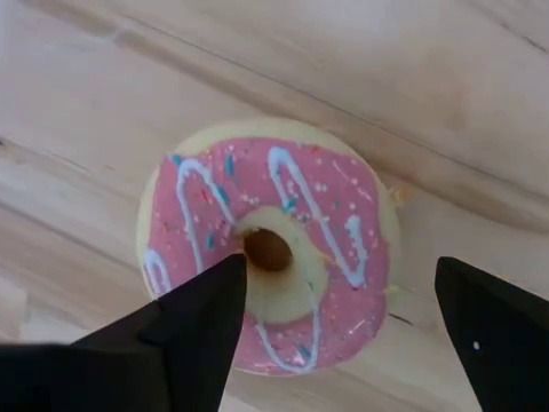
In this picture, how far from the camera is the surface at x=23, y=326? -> The camera is 7.0 inches from the surface at x=23, y=326.
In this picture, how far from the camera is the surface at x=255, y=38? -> The camera is 4.7 inches from the surface at x=255, y=38.
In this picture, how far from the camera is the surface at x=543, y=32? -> The camera is 3.9 inches from the surface at x=543, y=32.
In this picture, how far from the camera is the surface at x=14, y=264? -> The camera is 6.7 inches from the surface at x=14, y=264.
